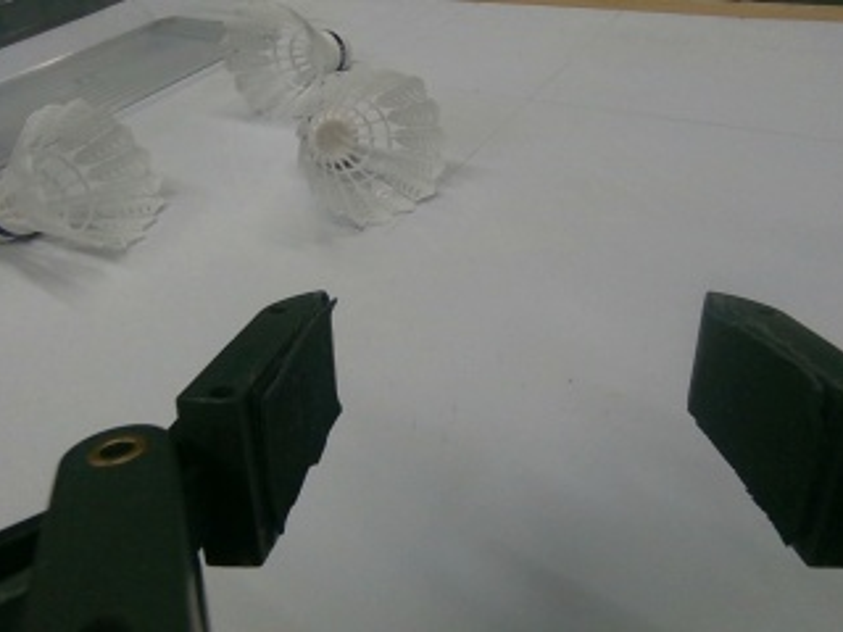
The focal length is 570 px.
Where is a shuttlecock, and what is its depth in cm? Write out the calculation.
Pixel: (75, 190)
Edge pixels: (43, 234), (121, 128)
Size in pixels = √((121 − 43)² + (234 − 128)²) = 132 px
Physical size ≈ 5.9 cm
Distance from the camera = focal length × physical size / size in pixels = 570 × 5.9 / 132 = 25.5 cm
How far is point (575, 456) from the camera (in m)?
0.155
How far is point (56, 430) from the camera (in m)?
0.180
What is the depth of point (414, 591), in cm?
13.4
